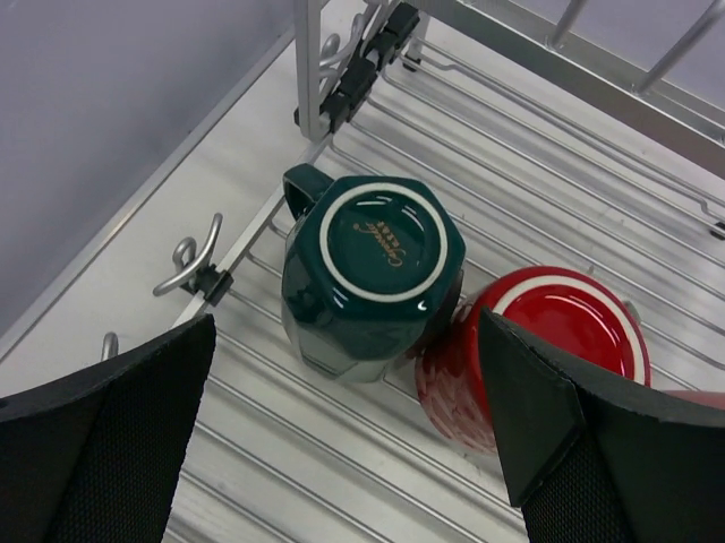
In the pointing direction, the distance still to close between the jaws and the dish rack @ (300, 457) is 0.7 inches.
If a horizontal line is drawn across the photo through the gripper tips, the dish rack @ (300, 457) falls below it.
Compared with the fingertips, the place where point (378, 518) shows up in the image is lower.
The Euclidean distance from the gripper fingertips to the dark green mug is 1.1 inches.
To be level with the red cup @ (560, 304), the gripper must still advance 1.3 inches.
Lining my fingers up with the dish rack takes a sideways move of 1.4 inches left.
